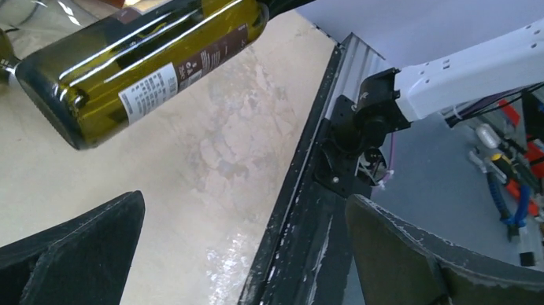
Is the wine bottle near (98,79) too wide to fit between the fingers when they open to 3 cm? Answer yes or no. yes
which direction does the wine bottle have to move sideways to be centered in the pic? right
